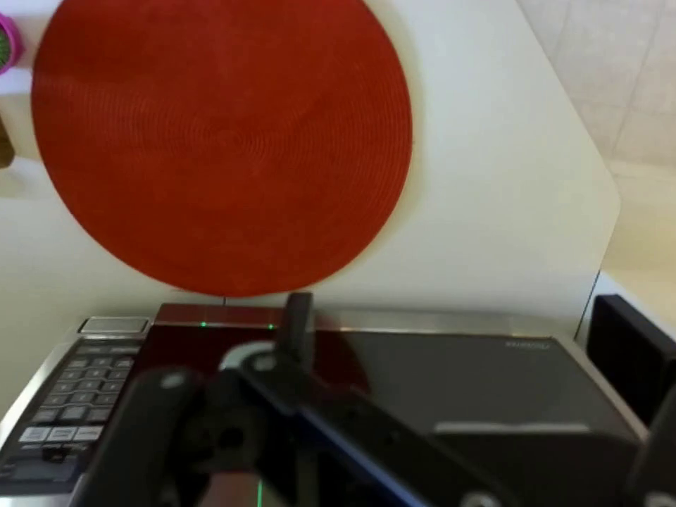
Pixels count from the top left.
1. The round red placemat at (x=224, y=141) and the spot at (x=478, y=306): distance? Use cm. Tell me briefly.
It's about 36.5 cm.
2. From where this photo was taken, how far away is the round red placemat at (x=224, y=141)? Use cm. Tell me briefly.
I'd estimate 53.6 cm.
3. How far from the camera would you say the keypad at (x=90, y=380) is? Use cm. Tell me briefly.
47.6 cm or so.
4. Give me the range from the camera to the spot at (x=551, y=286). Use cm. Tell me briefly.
I'd estimate 64.5 cm.
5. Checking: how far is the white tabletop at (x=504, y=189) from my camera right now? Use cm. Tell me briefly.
About 58.2 cm.
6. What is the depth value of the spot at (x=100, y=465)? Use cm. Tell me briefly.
Its depth is about 8.6 cm.
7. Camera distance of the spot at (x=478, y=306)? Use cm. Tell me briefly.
I'd say 65.0 cm.
